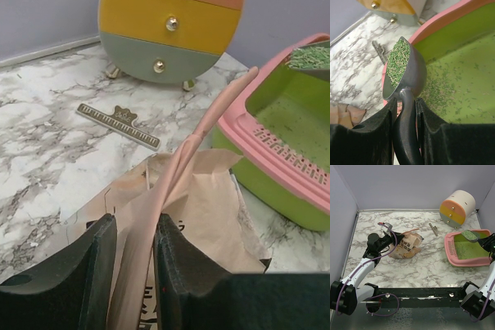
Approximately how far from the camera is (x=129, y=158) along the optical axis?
0.493m

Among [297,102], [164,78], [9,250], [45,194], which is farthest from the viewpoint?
[297,102]

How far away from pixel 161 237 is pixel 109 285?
0.101 ft

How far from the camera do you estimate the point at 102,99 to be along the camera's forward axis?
1.856 feet

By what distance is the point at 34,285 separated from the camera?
6.5cm

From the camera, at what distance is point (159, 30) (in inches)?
21.05

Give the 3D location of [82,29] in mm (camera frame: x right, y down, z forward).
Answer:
(-172, -280, 670)

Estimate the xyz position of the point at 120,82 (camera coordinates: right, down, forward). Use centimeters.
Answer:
(-8.6, -15.6, 61.3)

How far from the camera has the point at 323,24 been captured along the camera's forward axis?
27.19 inches

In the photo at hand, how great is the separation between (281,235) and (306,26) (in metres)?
0.483

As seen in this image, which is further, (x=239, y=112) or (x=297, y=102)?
(x=297, y=102)

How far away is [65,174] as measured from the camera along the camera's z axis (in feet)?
1.439

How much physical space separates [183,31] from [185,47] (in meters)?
0.030

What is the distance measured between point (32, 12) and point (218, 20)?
12.71 inches

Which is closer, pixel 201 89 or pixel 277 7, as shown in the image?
pixel 201 89

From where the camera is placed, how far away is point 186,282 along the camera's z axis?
2.77 inches

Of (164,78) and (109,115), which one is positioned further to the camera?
(164,78)

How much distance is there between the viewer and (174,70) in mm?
596

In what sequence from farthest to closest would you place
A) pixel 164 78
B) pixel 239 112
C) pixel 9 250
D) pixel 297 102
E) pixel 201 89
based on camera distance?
pixel 297 102
pixel 201 89
pixel 164 78
pixel 239 112
pixel 9 250

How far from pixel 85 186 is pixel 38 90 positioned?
0.212 meters

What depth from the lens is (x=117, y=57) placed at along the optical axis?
56.4 centimetres

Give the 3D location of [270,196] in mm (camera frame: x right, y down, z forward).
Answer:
(156, 47, 482)

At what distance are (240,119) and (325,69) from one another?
0.420ft
